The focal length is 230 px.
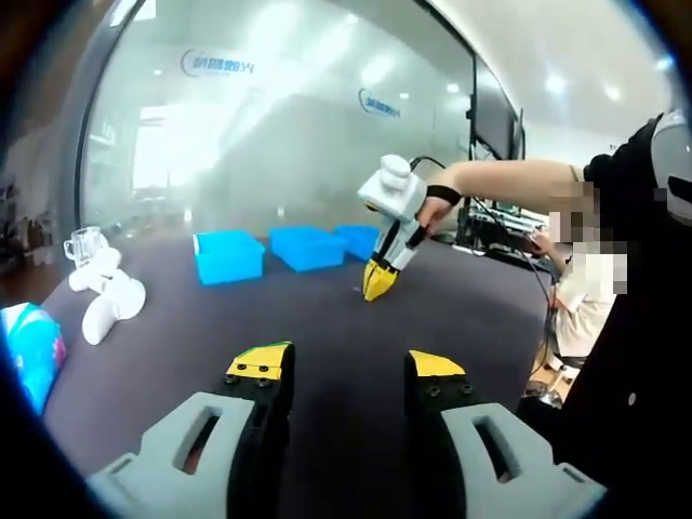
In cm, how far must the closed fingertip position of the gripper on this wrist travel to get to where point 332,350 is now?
10.5

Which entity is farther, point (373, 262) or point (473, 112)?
point (473, 112)

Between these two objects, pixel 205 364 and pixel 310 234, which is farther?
pixel 310 234

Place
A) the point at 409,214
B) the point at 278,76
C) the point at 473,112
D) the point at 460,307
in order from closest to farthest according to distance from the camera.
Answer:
the point at 409,214
the point at 460,307
the point at 278,76
the point at 473,112

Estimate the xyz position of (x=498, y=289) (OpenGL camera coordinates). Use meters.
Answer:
(0.305, -0.081, -0.405)

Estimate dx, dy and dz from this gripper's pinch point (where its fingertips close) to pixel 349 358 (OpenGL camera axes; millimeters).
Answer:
(0, -54, -82)

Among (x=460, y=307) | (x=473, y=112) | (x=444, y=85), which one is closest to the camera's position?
(x=460, y=307)

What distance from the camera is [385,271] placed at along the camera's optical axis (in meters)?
0.313

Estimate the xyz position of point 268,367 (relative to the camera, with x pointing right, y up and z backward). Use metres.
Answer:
(-0.034, -0.047, -0.080)

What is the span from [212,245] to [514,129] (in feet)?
4.833

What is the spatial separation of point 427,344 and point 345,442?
15.0 cm

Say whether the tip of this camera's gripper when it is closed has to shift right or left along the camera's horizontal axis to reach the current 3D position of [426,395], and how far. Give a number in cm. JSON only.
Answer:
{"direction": "right", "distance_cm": 2.9}

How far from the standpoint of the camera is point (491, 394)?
152 millimetres

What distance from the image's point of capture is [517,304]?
13.16 inches

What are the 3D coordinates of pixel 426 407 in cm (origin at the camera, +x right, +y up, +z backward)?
(2.5, -5.2, -6.1)

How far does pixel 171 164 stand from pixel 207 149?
0.109 m

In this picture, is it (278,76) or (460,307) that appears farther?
(278,76)

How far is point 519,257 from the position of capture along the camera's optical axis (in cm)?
59.4

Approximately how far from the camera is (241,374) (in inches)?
2.82

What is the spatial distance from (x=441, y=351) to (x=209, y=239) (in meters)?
0.460

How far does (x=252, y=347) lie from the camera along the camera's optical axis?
0.200m

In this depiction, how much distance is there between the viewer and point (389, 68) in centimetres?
77.0

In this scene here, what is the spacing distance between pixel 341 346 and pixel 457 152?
1.455 meters

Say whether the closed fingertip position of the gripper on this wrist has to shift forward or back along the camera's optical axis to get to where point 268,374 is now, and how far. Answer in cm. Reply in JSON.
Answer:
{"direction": "back", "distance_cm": 5.0}

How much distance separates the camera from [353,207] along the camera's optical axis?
33.98 inches

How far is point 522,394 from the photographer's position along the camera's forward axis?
0.142m

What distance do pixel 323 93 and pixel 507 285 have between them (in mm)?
784
